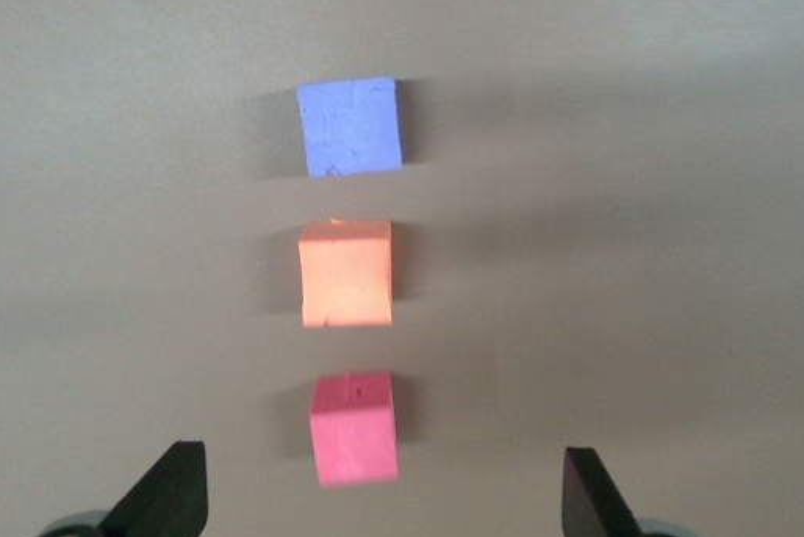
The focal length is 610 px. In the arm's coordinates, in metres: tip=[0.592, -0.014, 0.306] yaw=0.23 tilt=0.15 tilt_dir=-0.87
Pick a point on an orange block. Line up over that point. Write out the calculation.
Orange block: at (344, 254)
Where the gripper would land: (382, 259)
Error right in the image ≈ -0.025 m
Error up in the image ≈ 0.004 m
Image right, in the arm's axes = (cos(yaw), sin(yaw)) = (cos(0.23), sin(0.23)) = (0.974, 0.228)
Image up, in the arm's axes = (-sin(yaw), cos(yaw)) = (-0.228, 0.974)
Move = error right × image right + error up × image up = -0.025 × (0.974, 0.228) + 0.004 × (-0.228, 0.974) = (-0.025, -0.002) m
Goal = tip + move = (0.592, -0.014) + (-0.025, -0.002) = (0.567, -0.016) m
Length of the move = √((-0.025)² + (-0.002)²) = 0.025 m
Lined up before moving (within 0.02 m)? 0.025 ≥ 0.02, so no
